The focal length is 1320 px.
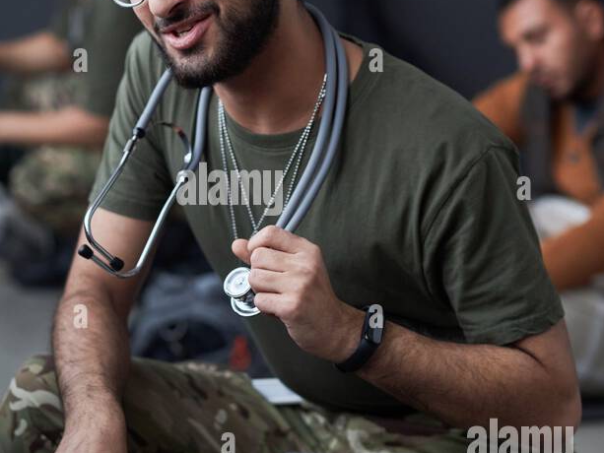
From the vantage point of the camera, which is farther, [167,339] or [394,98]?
[167,339]

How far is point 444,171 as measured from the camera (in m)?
1.61

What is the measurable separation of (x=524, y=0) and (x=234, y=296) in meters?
2.02

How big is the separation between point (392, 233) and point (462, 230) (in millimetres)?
97

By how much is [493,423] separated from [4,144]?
9.02 ft

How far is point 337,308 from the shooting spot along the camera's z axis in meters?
1.48

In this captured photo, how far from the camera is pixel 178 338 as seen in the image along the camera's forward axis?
10.0 feet

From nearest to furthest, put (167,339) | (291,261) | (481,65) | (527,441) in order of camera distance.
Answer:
(291,261) → (527,441) → (167,339) → (481,65)

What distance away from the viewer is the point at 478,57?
582cm

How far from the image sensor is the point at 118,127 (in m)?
1.92

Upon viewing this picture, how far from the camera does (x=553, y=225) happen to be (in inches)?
132

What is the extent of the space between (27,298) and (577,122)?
6.07ft

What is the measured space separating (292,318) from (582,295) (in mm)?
1942

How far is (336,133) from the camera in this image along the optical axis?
5.38 feet

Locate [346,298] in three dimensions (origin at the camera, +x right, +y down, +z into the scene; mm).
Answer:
(57, 93, 1702)

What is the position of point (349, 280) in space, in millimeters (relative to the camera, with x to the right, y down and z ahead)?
(60, 68, 1686)

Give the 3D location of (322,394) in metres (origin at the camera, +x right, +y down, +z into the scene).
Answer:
(0.03, 0.23, 1.84)

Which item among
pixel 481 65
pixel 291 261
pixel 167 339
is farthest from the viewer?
pixel 481 65

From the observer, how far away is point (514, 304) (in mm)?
1580

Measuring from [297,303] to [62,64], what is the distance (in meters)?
3.15

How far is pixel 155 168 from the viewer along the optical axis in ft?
6.09

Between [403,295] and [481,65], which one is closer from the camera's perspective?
[403,295]

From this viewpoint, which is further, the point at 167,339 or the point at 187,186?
the point at 167,339
